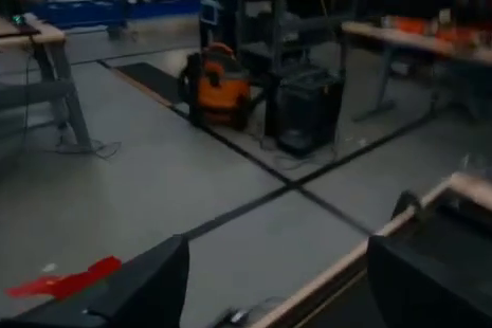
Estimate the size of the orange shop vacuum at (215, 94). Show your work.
True size: about 65.9 cm
Edge pixels: (207, 47), (221, 124)
Size in pixels = sqrt((221 - 207)^2 + (124 - 47)^2) = 78 px
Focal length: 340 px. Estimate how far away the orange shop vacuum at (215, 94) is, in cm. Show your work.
Distance = focal length * true size / size in pixels = 340 * 65.9 / 78 = 287.3 cm
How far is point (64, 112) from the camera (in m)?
2.54
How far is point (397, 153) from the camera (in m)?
2.81
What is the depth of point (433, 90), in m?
4.04
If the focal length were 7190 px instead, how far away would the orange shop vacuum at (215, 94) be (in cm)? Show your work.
Distance = focal length * true size / size in pixels = 7190 * 65.9 / 78 = 6074.6 cm
